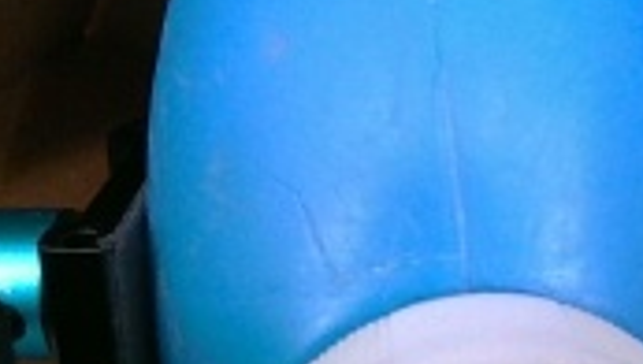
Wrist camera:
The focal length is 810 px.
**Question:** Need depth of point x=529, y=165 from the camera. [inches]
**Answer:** Roughly 2.9 inches

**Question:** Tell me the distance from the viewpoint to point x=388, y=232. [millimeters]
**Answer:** Roughly 74 millimeters

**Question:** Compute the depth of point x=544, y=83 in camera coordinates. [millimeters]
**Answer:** Roughly 76 millimeters

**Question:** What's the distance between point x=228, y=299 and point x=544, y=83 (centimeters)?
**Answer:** Roughly 3.7 centimeters

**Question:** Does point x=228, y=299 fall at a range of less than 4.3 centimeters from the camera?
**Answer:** No

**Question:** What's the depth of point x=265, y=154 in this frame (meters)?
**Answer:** Roughly 0.079 meters

